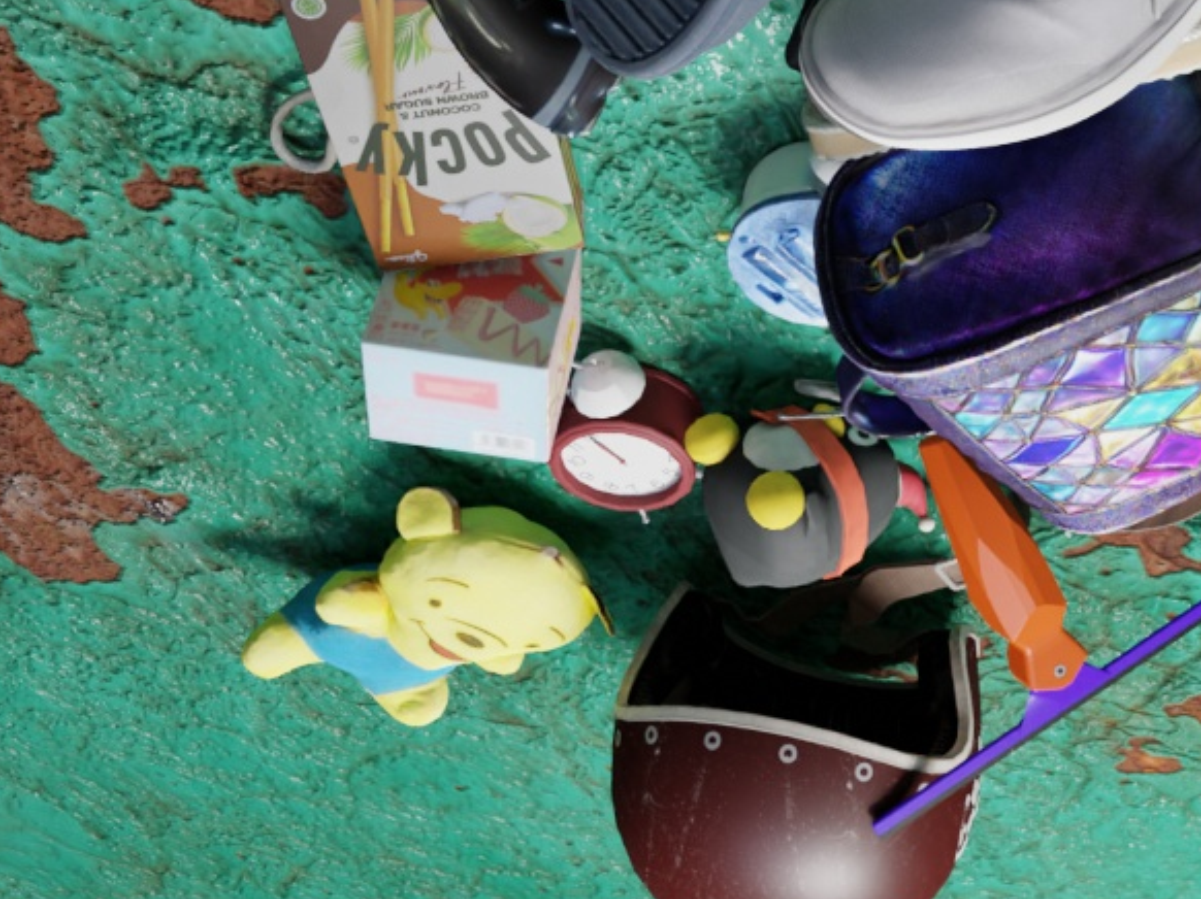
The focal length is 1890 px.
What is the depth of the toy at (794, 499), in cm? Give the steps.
Edge pixels: (703, 497), (930, 497)
Actual size ≈ 12.4 cm
Size in the image = 930 - 703 = 227 px
Distance from the camera = focal length × actual size / size in the image = 1890 × 12.4 / 227 = 103.2 cm
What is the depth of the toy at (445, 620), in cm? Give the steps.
Edge pixels: (244, 664), (604, 615)
Actual size ≈ 22.1 cm
Size in the image = √((604 - 244)² + (664 - 615)²) = 363 px
Distance from the camera = focal length × actual size / size in the image = 1890 × 22.1 / 363 = 115.1 cm
